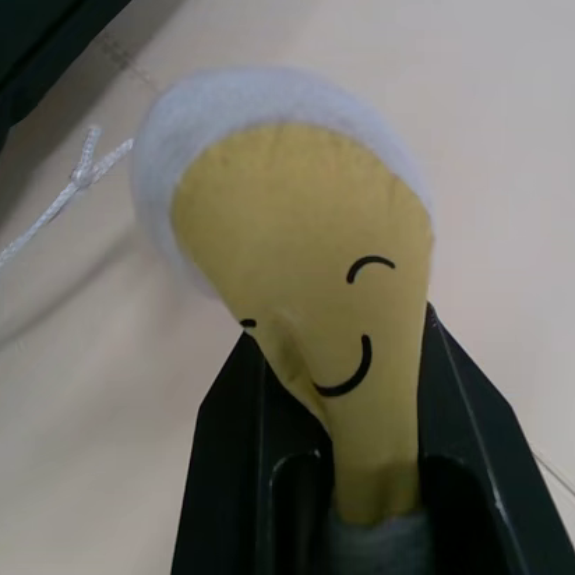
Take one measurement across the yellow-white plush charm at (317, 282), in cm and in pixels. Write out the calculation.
True size ≈ 2.5 cm
Endpoints: (247, 330), (429, 207)
Apparent size = √((429 − 247)² + (330 − 207)²) = 220 px
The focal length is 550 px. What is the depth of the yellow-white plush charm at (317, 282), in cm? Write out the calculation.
Distance = focal length × true size / apparent size = 550 × 2.5 / 220 = 6.2 cm
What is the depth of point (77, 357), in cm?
11.2
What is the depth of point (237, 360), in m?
0.08
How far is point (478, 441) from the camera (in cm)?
6.3
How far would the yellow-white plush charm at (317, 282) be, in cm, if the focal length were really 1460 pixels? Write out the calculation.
Distance = focal length × true size / apparent size = 1460 × 2.5 / 220 = 16.6 cm
